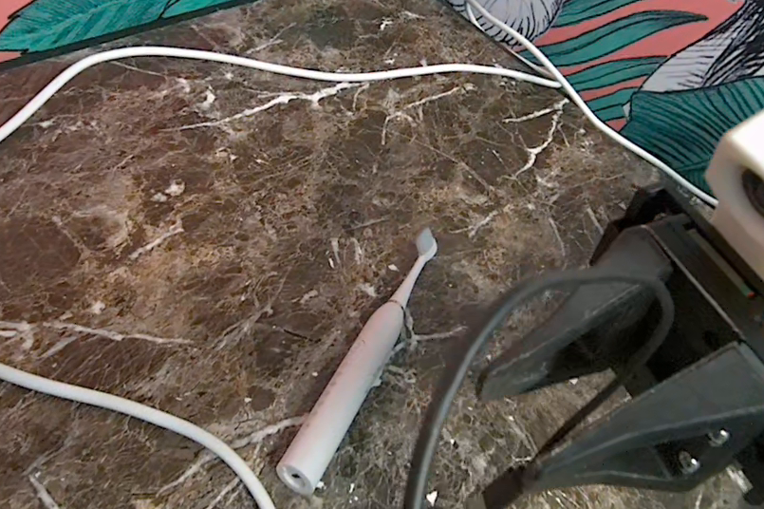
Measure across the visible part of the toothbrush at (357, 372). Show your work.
Real size: about 20.6 cm
Opposite edges: (290, 489), (435, 239)
Apparent size = sqrt((435 - 290)^2 + (489 - 239)^2) = 289 px
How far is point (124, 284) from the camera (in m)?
0.42
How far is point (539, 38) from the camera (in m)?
0.85
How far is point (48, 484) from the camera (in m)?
0.33
